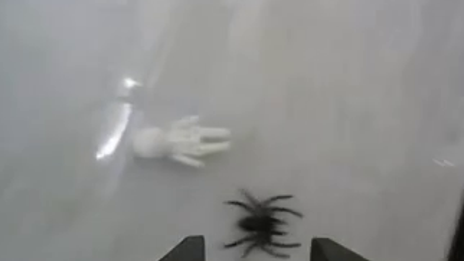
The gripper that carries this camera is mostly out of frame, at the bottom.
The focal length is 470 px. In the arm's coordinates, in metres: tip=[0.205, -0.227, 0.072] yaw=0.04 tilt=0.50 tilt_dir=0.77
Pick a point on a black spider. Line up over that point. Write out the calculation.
Black spider: pixel (261, 224)
Spot straight below the gripper: (170, 222)
Offset right in the picture ≈ 0.038 m
Offset up in the picture ≈ -0.003 m
Picture right, in the arm's axes = (cos(yaw), sin(yaw)) = (cos(0.04), sin(0.04)) = (0.999, 0.040)
Picture up, in the arm's axes = (-sin(yaw), cos(yaw)) = (-0.040, 0.999)
Move = offset right × picture right + offset up × picture up = 0.038 × (0.999, 0.040) + (-0.003) × (-0.040, 0.999) = (0.038, -0.001) m
Target = tip + move = (0.205, -0.227) + (0.038, -0.001) = (0.243, -0.228) m
Length of the move = √(0.038² + (-0.001)²) = 0.038 m
Lined up to begin with (within 0.02 m)? 0.038 ≥ 0.02, so no
